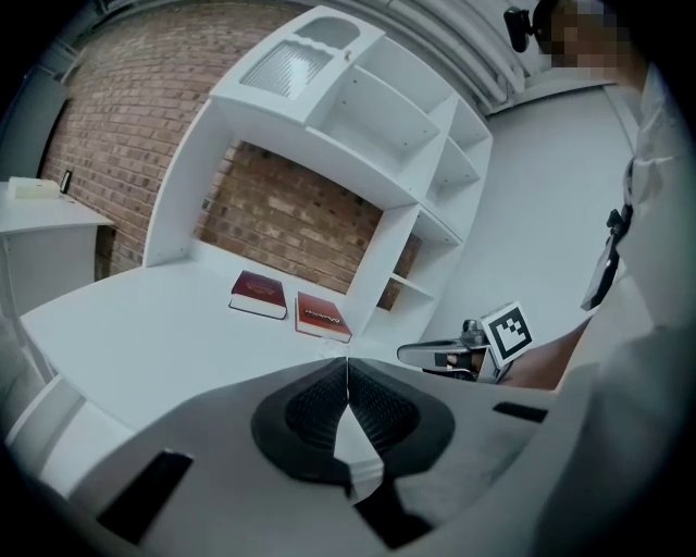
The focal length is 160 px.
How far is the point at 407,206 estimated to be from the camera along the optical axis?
1.748 ft

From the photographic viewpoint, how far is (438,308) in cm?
93.8

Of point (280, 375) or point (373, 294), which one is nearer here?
point (280, 375)

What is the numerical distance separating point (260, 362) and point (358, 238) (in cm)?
64.5

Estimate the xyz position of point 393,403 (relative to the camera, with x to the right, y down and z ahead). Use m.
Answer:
(0.022, 0.058, 0.064)

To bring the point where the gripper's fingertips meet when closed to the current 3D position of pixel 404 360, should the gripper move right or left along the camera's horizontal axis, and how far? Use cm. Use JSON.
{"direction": "right", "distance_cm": 7.8}

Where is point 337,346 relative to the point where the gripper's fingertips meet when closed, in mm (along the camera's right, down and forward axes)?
(-30, 116, 279)

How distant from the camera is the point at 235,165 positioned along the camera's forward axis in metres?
0.525

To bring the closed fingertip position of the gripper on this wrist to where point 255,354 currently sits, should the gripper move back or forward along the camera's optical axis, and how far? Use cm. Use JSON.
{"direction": "forward", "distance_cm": 17.1}

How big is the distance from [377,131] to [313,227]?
528 millimetres

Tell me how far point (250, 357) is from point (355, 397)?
0.874 ft

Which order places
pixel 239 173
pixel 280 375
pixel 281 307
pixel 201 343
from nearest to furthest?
pixel 280 375, pixel 201 343, pixel 281 307, pixel 239 173

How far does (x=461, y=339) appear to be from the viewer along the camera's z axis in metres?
0.222

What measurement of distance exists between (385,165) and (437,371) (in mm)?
776

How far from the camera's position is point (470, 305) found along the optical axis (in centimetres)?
77.5

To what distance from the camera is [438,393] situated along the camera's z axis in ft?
0.189

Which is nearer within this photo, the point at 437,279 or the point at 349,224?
the point at 437,279

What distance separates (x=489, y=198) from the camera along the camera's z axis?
2.578 feet

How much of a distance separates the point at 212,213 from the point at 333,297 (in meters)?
0.641

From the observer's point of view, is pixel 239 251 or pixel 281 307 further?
pixel 239 251

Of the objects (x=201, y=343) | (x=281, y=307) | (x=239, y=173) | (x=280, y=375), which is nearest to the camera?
(x=280, y=375)

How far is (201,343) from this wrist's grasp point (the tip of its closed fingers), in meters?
0.303

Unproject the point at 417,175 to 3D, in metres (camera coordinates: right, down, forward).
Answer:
(0.257, -0.375, 0.516)

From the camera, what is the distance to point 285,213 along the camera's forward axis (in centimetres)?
64.3

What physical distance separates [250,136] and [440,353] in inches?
31.44

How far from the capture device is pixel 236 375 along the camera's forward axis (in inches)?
8.41

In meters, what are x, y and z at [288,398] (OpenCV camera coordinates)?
(-0.023, 0.049, 0.056)
